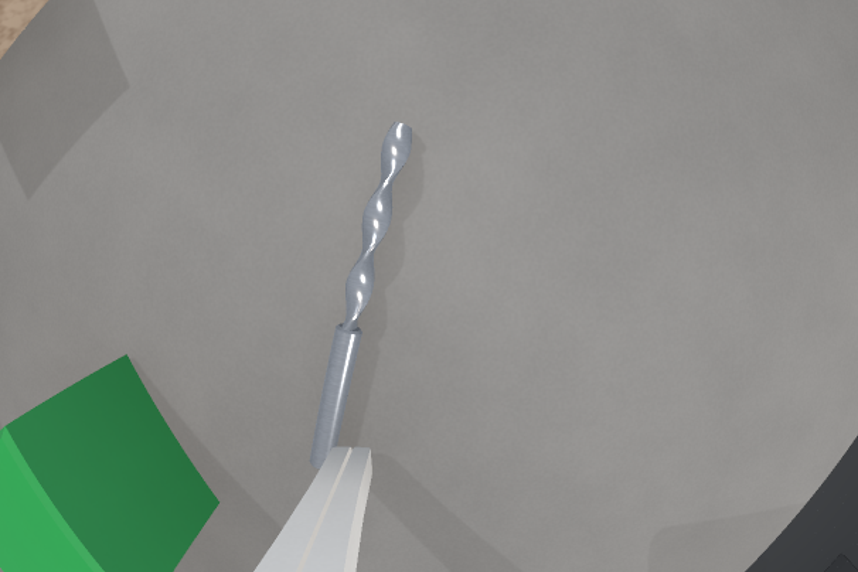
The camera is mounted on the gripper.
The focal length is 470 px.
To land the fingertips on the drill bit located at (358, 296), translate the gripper 4 mm right, 35 mm up and 1 mm back.
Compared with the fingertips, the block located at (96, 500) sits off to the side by 47 mm left.
